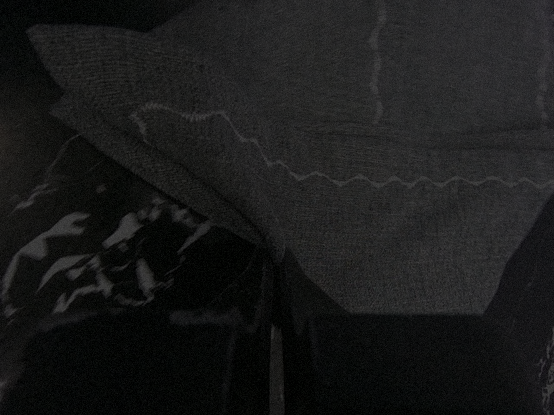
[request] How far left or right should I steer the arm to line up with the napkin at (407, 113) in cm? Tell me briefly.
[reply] For the napkin at (407, 113): 7.2 cm right.
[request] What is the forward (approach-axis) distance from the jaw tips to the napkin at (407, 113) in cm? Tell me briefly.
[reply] Close to 7.9 cm.
